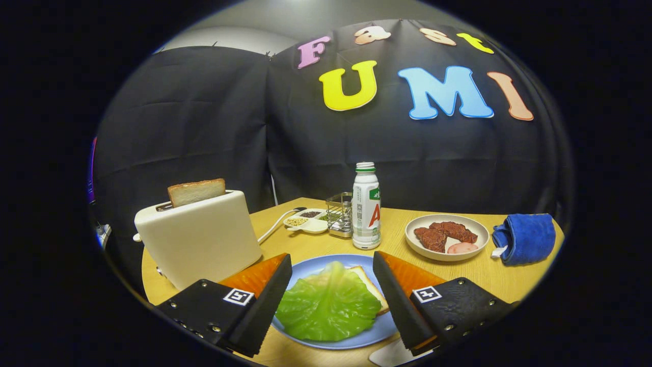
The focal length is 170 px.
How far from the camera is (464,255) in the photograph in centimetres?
20.1

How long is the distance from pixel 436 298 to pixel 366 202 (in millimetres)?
258

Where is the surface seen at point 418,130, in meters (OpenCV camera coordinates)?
(0.332, -0.258, 0.534)

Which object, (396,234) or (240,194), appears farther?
(396,234)

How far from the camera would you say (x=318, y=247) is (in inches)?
14.30

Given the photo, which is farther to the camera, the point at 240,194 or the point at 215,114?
the point at 215,114

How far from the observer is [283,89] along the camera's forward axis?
2.844 ft

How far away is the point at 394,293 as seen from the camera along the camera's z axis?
0.08m

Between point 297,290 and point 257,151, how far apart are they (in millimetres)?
1017

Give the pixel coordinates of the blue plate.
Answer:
(367, 334)

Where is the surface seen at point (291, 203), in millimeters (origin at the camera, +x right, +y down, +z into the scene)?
(-189, 70, 764)

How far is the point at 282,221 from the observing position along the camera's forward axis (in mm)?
529

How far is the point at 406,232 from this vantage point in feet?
1.07

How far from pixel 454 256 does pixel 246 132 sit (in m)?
1.16

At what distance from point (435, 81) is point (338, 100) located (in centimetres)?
47.1

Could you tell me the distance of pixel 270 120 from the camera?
3.185ft

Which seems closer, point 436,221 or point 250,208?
point 436,221

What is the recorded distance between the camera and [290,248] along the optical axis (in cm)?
35.9

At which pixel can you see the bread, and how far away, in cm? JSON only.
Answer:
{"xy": [371, 286], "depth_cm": 18.2}

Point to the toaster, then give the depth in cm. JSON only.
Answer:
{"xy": [198, 237], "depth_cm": 18.2}

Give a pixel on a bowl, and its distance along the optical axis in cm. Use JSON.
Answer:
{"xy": [447, 255], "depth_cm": 21.9}
